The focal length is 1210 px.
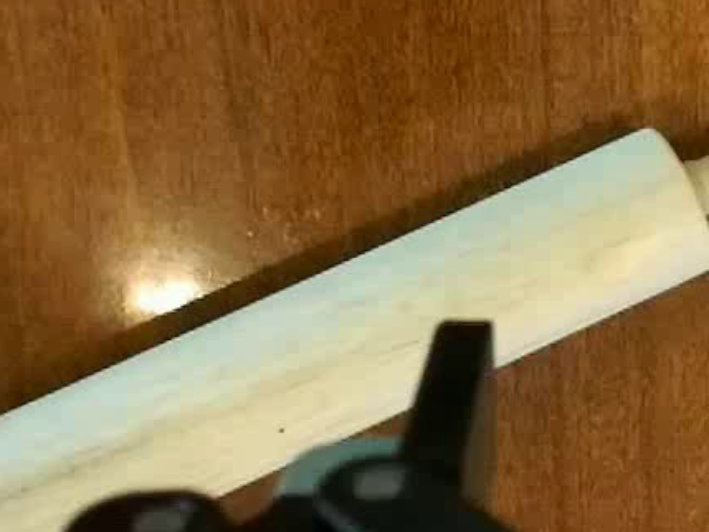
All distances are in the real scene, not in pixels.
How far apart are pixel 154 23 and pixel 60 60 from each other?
1.35 inches

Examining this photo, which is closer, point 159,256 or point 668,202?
point 668,202

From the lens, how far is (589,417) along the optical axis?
0.48 m

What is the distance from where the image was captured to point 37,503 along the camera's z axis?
1.387 feet

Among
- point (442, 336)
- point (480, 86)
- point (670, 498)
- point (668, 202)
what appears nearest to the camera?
point (442, 336)

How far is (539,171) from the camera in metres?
0.46

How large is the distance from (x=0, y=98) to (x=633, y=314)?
243 millimetres

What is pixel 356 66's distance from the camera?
17.62 inches

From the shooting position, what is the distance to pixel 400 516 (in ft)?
0.37

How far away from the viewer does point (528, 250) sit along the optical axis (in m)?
0.41

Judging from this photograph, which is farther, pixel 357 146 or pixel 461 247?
pixel 357 146

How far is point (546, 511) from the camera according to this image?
48.8cm

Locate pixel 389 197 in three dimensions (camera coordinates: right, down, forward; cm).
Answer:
(1.4, -2.6, 45.9)

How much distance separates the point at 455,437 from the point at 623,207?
29.2 cm

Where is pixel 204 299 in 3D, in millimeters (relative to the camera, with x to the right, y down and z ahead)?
(-53, 12, 467)

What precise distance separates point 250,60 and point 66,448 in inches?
5.76

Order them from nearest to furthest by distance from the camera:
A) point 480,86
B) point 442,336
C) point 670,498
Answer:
1. point 442,336
2. point 480,86
3. point 670,498

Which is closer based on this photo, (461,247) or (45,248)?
(461,247)

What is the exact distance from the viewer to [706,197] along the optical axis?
1.395ft

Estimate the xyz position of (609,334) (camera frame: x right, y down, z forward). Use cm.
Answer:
(10.0, 2.7, 47.2)

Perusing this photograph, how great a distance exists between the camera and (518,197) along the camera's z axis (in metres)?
0.42

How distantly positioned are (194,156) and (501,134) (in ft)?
0.37

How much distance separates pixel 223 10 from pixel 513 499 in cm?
21.9
